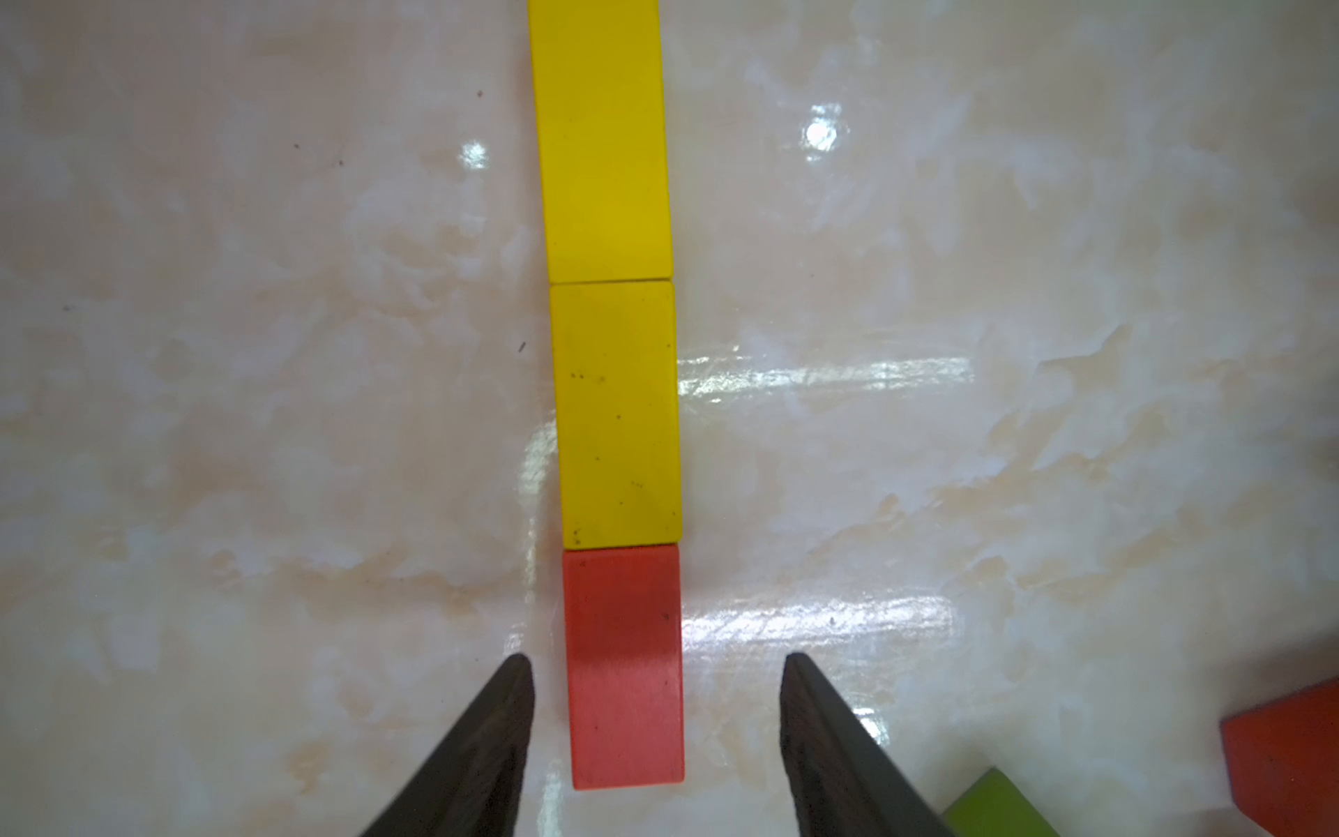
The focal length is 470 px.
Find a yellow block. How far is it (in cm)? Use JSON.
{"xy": [616, 373], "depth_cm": 11.3}
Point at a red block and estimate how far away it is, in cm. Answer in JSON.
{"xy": [621, 585], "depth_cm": 11.7}
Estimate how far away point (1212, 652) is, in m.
0.142
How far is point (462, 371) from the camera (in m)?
0.124
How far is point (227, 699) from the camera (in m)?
0.127
